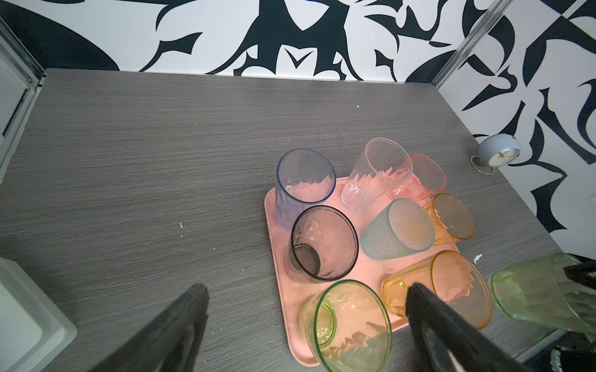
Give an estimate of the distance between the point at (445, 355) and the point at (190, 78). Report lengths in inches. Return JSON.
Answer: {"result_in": 25}
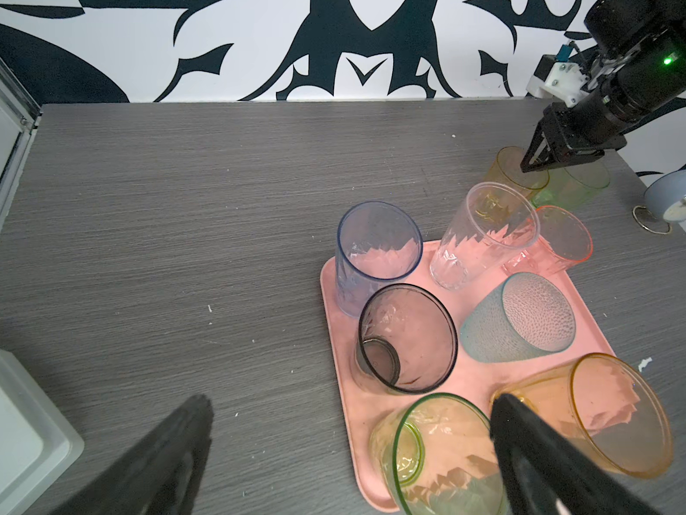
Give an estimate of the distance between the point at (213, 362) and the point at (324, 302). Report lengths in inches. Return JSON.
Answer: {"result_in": 6}
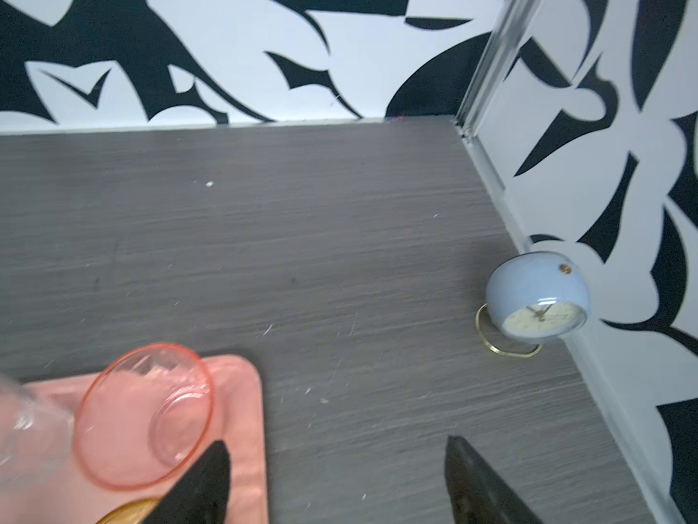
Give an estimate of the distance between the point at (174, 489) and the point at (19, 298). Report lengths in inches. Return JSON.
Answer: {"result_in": 15}
